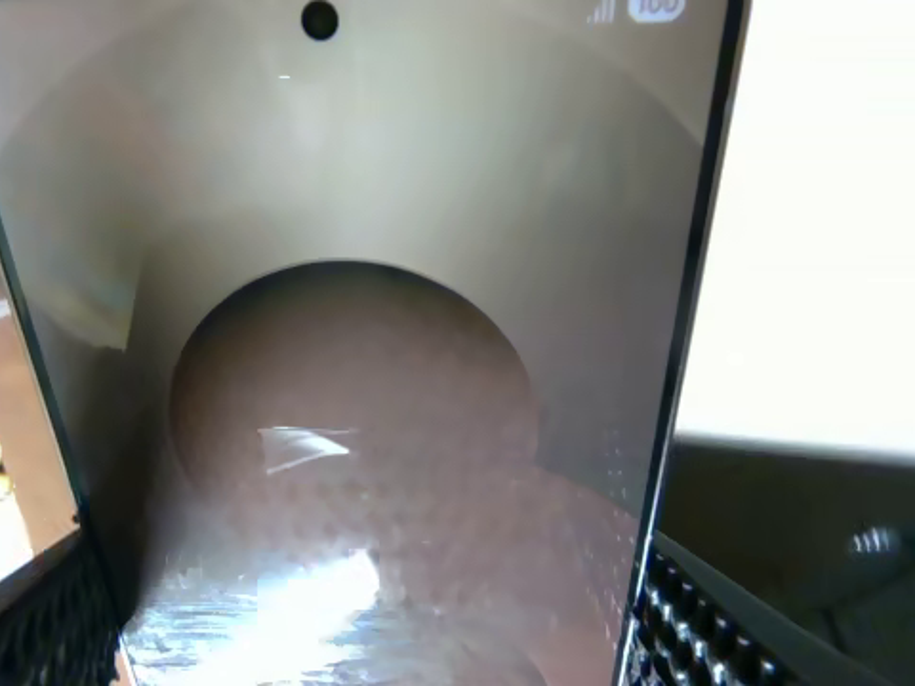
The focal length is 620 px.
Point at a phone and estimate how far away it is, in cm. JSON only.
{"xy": [347, 202], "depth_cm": 7.2}
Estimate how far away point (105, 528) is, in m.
0.089
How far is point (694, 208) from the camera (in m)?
0.071
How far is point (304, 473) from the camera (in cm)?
8.6
